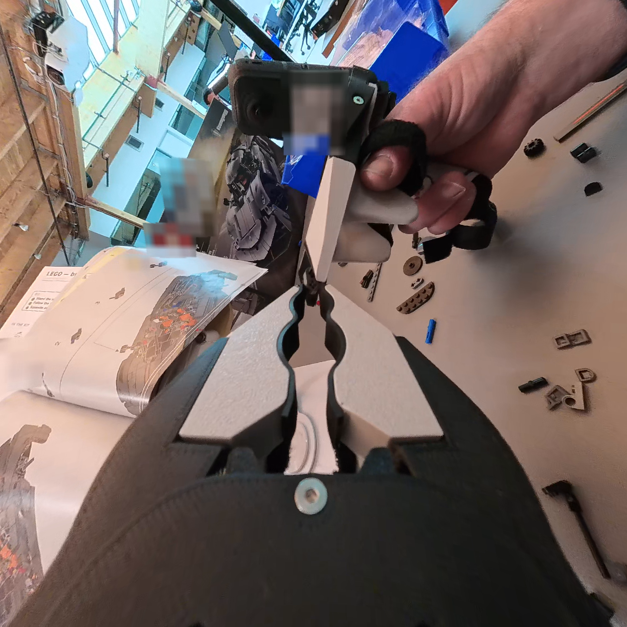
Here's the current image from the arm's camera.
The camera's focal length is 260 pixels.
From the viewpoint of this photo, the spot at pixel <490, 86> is 155mm away.
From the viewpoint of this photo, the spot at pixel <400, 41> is 308mm away.
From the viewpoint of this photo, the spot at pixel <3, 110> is 3672mm away.
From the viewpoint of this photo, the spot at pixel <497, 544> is 43mm away.
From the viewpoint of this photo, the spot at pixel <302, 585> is 39mm away.
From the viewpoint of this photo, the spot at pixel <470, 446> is 61mm away.
